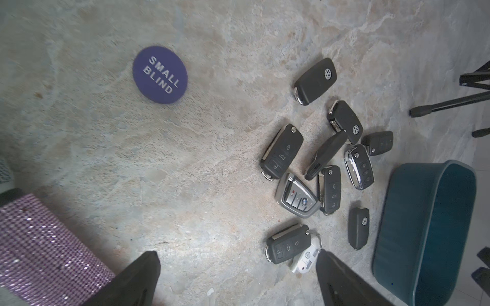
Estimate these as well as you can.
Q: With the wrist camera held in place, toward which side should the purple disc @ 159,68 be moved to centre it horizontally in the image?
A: Right
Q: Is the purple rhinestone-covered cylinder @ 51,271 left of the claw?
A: Yes
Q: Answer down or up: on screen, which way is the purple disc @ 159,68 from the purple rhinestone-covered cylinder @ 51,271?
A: Up
